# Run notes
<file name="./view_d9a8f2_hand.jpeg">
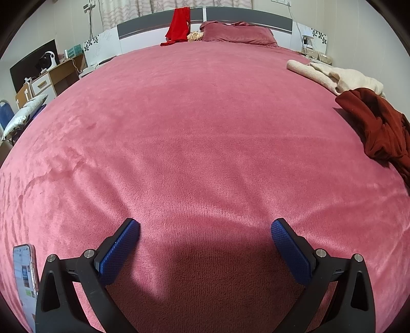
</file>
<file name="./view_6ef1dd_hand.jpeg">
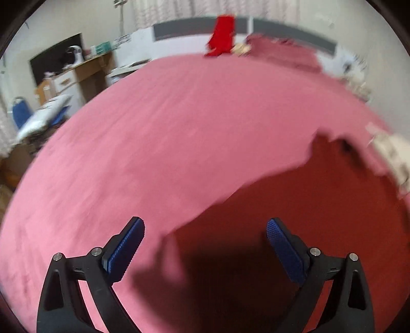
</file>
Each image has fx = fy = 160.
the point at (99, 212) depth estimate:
16 centimeters
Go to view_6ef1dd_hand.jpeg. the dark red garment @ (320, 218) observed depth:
13 centimeters
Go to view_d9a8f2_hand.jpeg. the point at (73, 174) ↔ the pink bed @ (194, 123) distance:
14 centimeters
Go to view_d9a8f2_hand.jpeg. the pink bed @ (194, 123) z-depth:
15 centimeters
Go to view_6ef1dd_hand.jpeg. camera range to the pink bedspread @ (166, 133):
24 centimeters
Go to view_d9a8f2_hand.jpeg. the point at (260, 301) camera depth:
6 centimeters
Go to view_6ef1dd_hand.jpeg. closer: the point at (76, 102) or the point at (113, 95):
the point at (113, 95)
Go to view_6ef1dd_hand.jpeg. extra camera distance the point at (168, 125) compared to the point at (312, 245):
15 centimeters
